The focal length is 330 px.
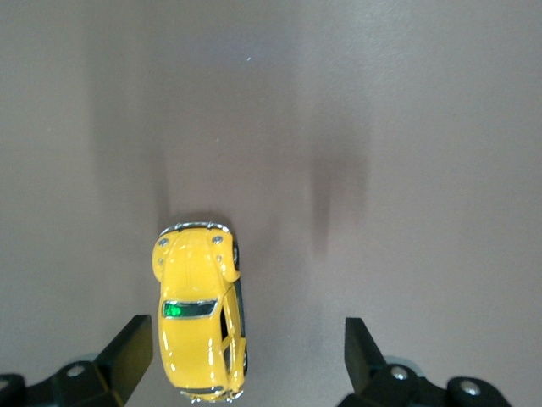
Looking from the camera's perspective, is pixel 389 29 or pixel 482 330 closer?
pixel 389 29

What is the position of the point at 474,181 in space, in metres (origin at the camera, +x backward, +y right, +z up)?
(-0.181, 0.112, 0.013)

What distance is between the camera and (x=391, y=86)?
0.17 m

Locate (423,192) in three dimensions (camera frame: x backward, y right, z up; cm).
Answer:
(-18.3, 8.5, 0.7)

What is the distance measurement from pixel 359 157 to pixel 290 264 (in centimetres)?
7.4

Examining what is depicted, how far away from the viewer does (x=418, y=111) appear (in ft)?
0.58

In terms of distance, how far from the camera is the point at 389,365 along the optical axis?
0.359 feet

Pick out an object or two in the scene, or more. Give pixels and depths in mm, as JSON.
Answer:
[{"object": "car", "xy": [199, 318], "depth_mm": 170}]

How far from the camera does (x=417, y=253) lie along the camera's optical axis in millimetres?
190

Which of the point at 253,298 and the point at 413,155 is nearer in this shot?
the point at 413,155

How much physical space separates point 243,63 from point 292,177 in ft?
0.22

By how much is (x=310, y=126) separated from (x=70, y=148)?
5.53 inches

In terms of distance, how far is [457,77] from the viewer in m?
0.17

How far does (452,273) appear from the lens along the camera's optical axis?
0.19 meters

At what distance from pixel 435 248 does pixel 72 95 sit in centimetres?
22.7

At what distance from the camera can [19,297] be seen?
0.690 ft

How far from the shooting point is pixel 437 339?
0.650 ft
